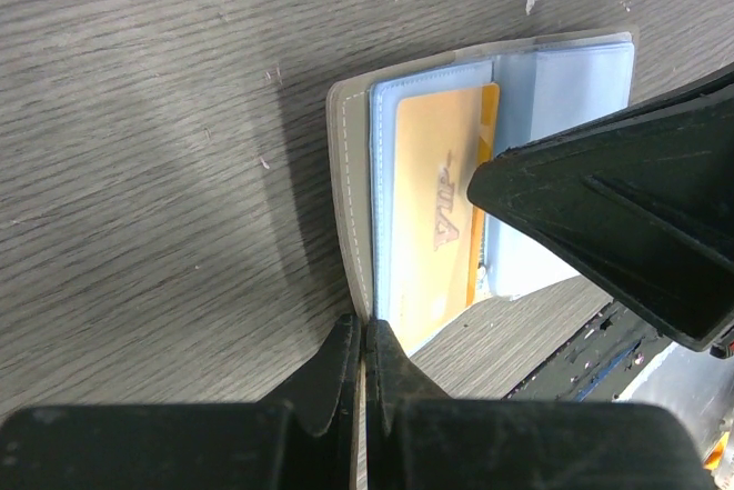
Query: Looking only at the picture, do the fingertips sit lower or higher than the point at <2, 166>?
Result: Lower.
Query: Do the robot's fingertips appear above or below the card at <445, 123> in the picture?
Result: Below.
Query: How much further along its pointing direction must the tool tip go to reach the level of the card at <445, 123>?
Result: ~4.5 centimetres.
